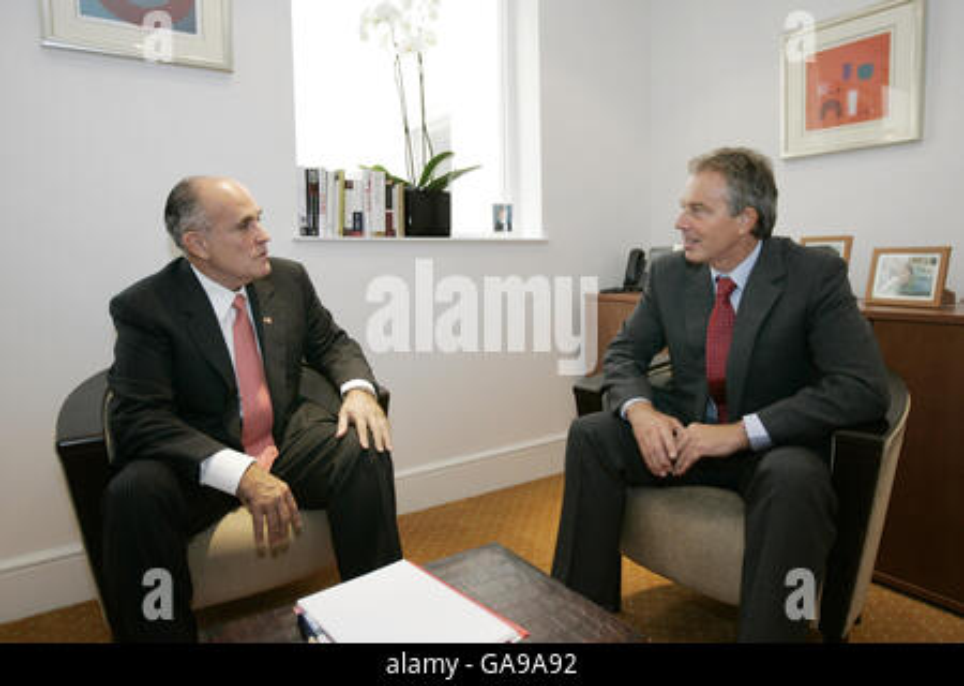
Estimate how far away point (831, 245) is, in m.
2.416
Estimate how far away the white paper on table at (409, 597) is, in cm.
98.0
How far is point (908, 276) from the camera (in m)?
2.106
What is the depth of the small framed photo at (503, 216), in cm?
301.0
